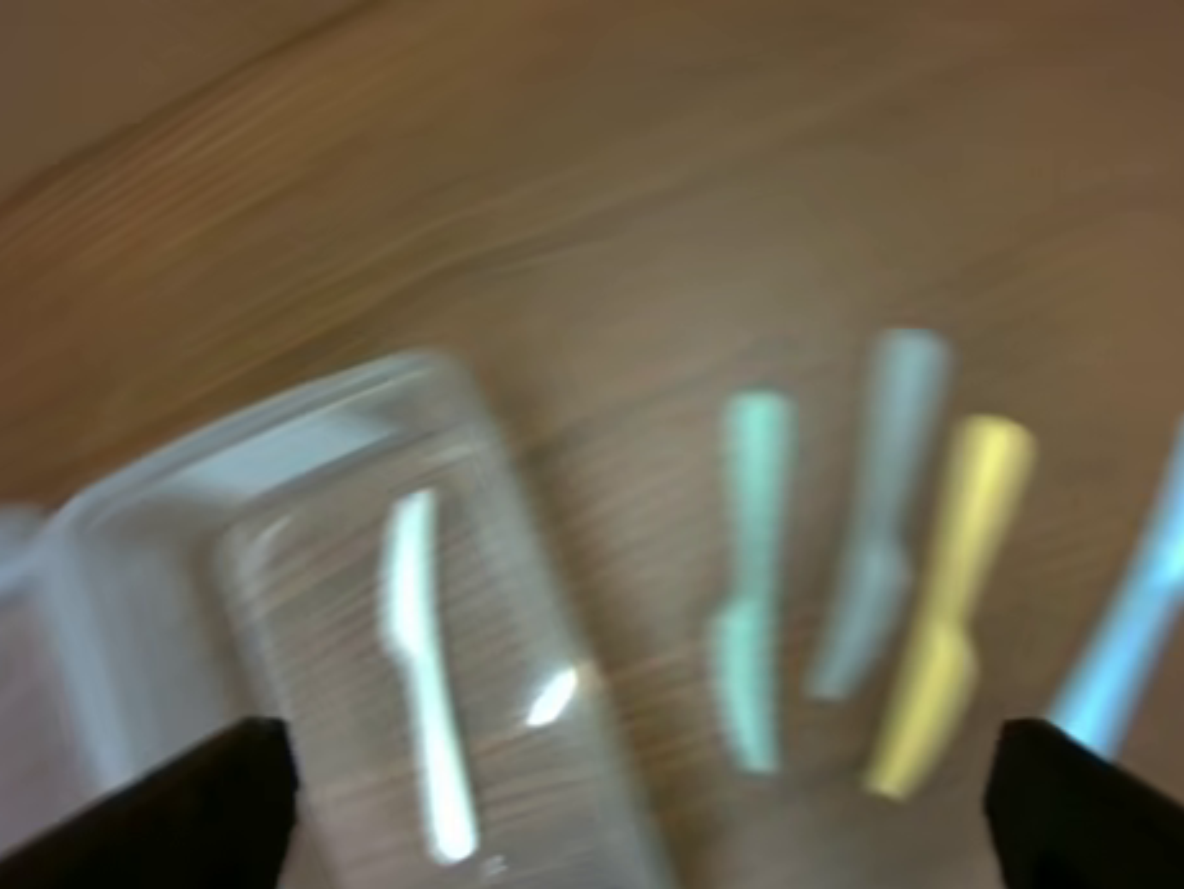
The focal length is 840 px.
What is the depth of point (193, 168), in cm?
45.0
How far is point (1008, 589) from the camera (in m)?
0.37
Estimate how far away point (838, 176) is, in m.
0.40
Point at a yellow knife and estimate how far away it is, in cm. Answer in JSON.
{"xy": [990, 461], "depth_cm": 37.7}
